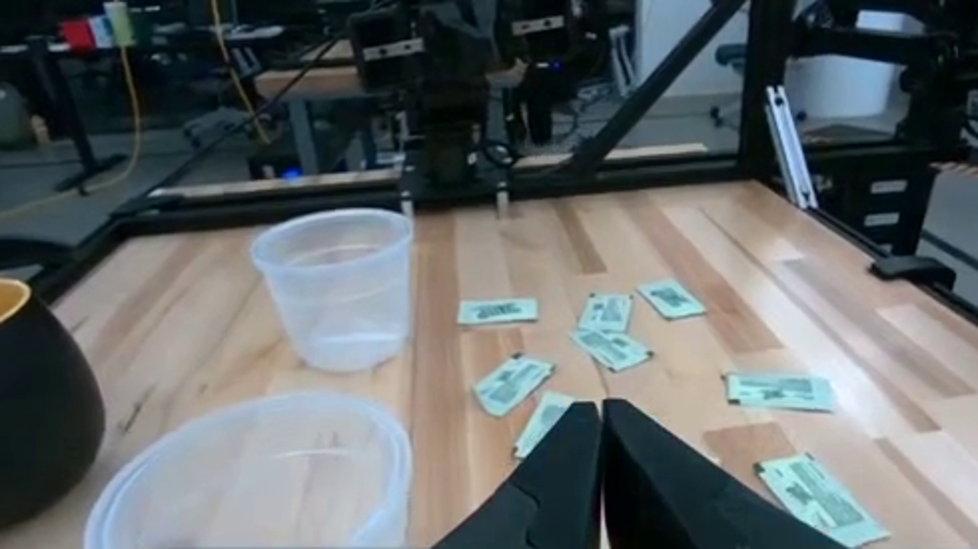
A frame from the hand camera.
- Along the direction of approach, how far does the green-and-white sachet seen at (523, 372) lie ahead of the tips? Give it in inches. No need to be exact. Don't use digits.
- Twelve inches
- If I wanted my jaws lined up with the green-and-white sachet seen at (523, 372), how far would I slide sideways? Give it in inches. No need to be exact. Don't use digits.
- Left one inch
